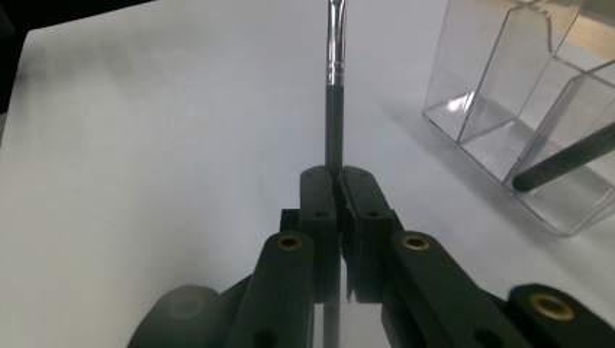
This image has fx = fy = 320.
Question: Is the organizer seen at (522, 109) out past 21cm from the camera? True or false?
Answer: False.

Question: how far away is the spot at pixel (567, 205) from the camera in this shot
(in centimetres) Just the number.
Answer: 16.3

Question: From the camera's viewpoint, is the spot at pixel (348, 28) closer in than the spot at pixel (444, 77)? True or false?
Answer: False.

